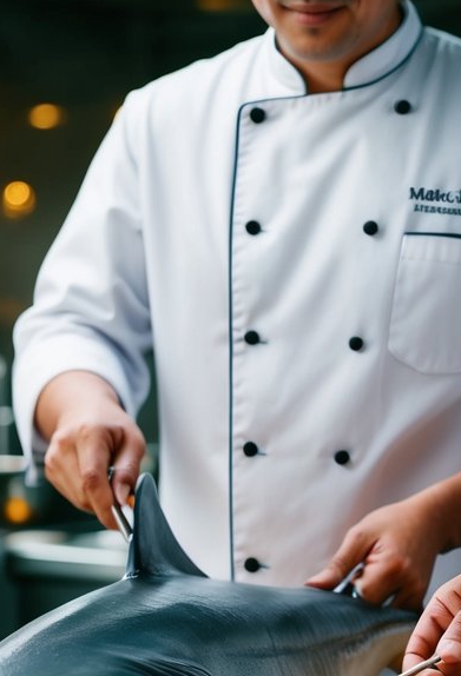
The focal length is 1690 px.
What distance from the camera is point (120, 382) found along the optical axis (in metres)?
2.17

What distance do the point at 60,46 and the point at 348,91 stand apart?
6.29 ft

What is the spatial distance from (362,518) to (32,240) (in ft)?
6.91

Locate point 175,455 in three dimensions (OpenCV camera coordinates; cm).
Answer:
(-7, 16, 228)

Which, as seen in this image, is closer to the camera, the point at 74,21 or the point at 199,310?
the point at 199,310

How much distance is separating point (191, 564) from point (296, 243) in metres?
0.64

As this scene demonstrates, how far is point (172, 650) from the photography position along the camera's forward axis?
142 cm

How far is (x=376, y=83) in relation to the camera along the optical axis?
224 cm

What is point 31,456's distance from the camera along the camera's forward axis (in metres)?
2.15

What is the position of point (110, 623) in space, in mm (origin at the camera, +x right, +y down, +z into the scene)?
(-103, 244, 1435)

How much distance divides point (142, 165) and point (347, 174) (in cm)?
29

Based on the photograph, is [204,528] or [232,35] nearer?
[204,528]

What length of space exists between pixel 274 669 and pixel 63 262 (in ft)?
2.99

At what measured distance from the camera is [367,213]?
2.16m

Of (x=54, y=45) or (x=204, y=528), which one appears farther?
(x=54, y=45)

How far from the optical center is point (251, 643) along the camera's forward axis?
1523mm

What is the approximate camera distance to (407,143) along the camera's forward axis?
2196mm

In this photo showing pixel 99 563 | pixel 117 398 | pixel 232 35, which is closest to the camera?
pixel 117 398

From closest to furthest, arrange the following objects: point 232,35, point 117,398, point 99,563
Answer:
point 117,398, point 99,563, point 232,35

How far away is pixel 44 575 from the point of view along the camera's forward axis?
3114 mm

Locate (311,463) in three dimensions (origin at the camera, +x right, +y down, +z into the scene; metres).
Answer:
(0.10, 0.16, 2.14)

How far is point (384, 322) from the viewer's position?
2122 millimetres

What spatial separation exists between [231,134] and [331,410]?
1.35ft
